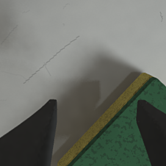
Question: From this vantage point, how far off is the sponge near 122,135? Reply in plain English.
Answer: 18.8 cm or so.

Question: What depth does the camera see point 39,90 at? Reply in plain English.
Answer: Roughly 20.8 cm.

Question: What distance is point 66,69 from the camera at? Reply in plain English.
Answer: Looks like 20.7 cm.

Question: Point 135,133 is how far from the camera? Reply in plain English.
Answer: It's roughly 18.8 cm from the lens.

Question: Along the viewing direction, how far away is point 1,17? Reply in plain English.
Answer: Looks like 19.7 cm.

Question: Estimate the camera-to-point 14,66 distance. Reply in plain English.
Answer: Somewhere near 20.4 cm.

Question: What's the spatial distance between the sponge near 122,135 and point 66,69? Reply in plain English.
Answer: Best guess: 6.3 cm.

